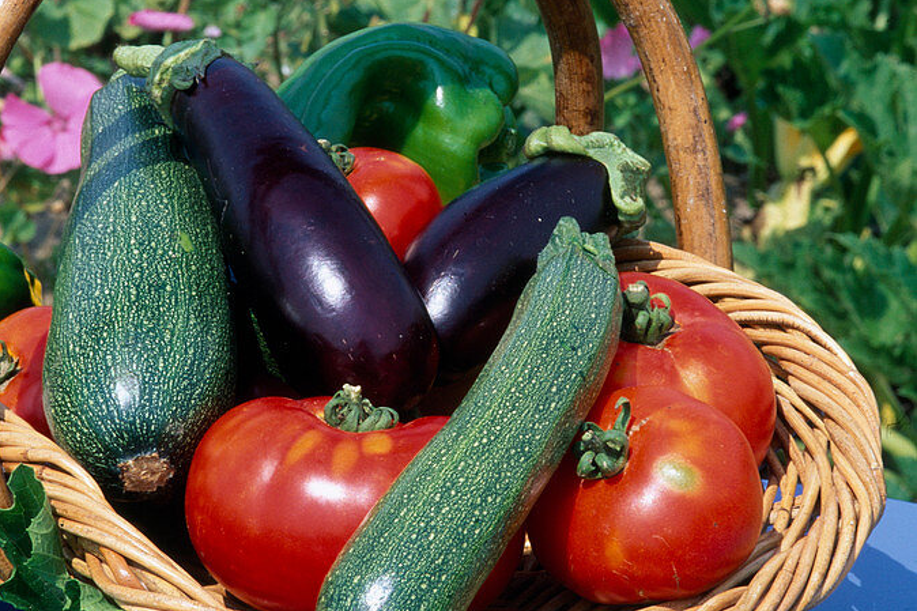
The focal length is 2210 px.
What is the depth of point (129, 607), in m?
0.656
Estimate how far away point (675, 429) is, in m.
0.684
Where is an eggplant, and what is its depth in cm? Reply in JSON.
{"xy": [295, 232], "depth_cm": 72.6}
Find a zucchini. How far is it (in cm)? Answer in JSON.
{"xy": [472, 474], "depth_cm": 64.9}
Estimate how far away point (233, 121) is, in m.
0.758
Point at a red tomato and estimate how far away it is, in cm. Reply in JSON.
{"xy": [297, 501], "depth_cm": 66.1}
